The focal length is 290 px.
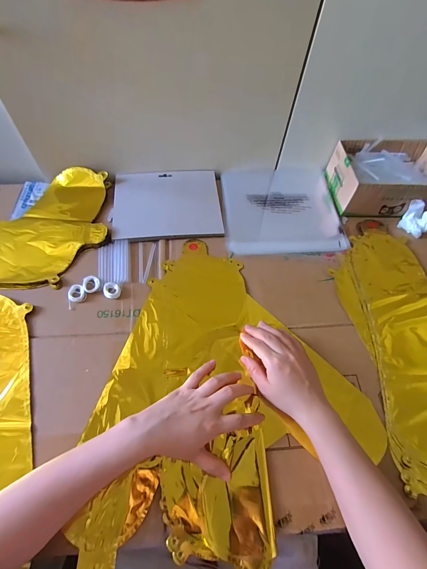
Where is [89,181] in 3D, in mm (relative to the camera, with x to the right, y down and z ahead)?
(-236, -193, 557)

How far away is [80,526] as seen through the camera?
0.967 feet

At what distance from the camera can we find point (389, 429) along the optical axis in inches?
14.43

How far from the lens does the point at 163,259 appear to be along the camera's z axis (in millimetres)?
486

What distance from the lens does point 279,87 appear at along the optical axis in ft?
2.043

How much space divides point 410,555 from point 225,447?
0.649ft

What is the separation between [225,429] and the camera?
33.1 centimetres

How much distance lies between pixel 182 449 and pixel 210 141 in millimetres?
616

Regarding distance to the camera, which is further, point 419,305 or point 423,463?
point 419,305

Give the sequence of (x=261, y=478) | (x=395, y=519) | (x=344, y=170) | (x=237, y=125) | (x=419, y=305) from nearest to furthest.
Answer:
(x=395, y=519)
(x=261, y=478)
(x=419, y=305)
(x=344, y=170)
(x=237, y=125)

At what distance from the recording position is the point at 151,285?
45.6 cm

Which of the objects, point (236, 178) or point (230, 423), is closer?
point (230, 423)

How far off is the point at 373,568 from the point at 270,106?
75.4 centimetres

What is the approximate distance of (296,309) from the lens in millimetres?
456

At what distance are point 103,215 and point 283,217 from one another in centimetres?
33.0

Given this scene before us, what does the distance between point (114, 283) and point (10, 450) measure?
0.254 m

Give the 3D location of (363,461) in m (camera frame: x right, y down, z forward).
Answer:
(0.167, 0.198, 0.309)

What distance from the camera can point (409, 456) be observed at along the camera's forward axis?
35.4cm

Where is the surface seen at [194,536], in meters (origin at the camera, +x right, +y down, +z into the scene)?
(-0.021, 0.280, 0.294)

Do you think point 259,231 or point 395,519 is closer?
point 395,519

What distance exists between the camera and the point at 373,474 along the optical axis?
0.302 m

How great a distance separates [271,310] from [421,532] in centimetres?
29.8

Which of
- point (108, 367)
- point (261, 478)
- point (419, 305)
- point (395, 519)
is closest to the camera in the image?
point (395, 519)
